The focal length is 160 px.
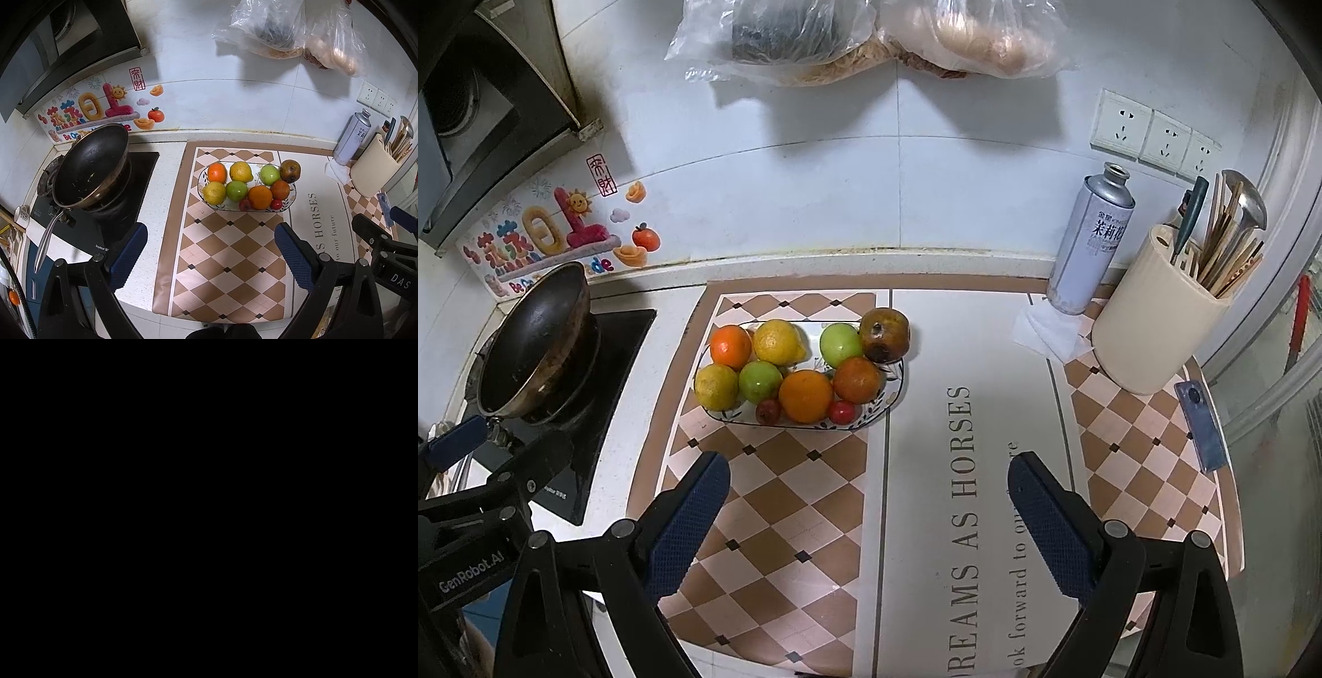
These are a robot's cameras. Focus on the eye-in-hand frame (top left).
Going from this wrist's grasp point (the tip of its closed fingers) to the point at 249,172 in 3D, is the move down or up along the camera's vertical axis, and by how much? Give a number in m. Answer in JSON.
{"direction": "up", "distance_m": 0.049}

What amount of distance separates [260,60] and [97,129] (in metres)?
0.570

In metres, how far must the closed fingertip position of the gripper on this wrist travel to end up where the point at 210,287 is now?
0.280

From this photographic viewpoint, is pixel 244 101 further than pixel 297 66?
Yes

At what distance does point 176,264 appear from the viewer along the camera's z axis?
1.117 ft

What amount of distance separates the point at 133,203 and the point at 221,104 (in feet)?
1.346

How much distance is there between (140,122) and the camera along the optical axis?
0.542 meters

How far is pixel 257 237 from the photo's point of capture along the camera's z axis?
0.371 meters

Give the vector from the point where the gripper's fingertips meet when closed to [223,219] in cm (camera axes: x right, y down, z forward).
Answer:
(3.4, 7.4, 27.8)

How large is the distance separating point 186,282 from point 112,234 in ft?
0.820

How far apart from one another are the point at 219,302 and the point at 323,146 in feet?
2.147

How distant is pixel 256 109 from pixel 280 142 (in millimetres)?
169

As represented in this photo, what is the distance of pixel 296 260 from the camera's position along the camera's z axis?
0.247 ft

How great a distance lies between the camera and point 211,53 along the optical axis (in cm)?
33.1

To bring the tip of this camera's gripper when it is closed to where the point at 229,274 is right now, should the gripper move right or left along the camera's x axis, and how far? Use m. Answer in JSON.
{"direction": "right", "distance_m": 0.043}

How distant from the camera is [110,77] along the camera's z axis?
373 millimetres

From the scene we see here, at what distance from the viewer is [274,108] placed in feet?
1.490

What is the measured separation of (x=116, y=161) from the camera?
0.452 meters

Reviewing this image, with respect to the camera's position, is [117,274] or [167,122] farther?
[167,122]

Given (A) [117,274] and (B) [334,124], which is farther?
(B) [334,124]

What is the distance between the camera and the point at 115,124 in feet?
1.444

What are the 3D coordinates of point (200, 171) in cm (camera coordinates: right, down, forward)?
(-3.1, -1.9, 50.3)

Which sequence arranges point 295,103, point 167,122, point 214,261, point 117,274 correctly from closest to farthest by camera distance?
1. point 117,274
2. point 214,261
3. point 295,103
4. point 167,122

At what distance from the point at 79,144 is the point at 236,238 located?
2.012ft

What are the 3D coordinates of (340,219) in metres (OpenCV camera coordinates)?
(0.409, 0.134, 0.366)

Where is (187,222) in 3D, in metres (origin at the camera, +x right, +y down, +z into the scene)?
(-0.061, 0.120, 0.406)

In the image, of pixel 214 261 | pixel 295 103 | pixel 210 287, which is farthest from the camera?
pixel 295 103
